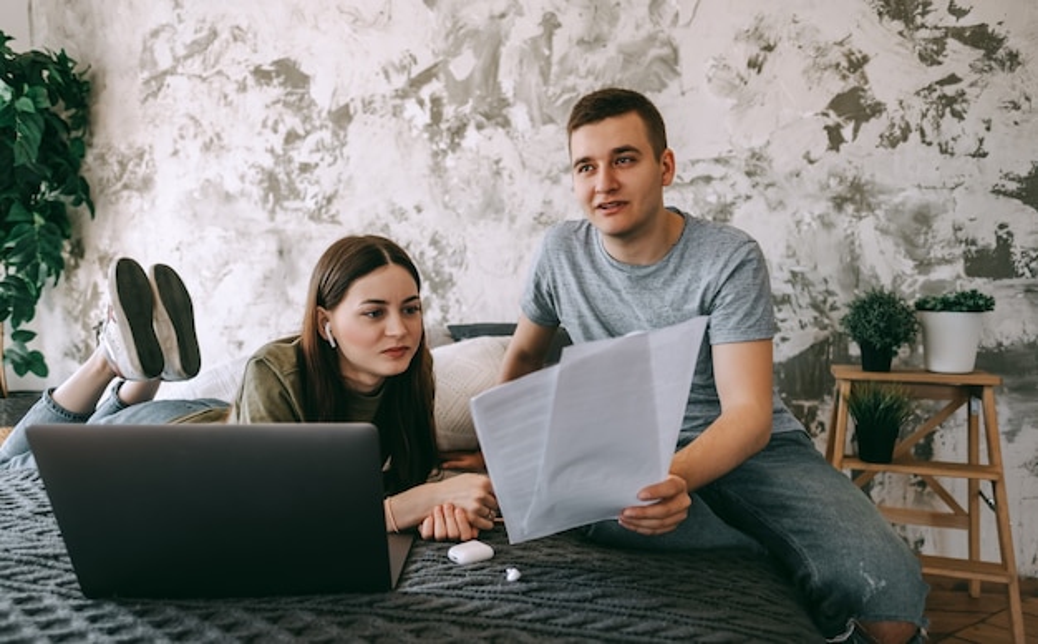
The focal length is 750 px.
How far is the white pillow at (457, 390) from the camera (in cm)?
172.6
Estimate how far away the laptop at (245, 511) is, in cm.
76.7
